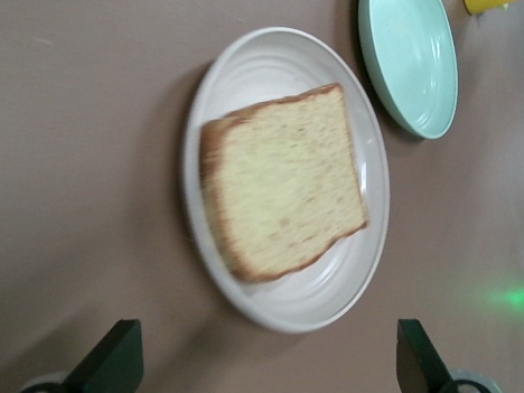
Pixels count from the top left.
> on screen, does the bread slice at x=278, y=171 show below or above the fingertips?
Above.
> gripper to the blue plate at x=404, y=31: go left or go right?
Right.
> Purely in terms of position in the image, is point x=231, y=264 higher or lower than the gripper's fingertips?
Higher.
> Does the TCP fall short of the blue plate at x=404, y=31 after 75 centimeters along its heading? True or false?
False.
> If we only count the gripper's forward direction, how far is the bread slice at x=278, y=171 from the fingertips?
Approximately 12.0 centimeters.
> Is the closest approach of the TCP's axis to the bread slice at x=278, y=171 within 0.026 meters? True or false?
False.
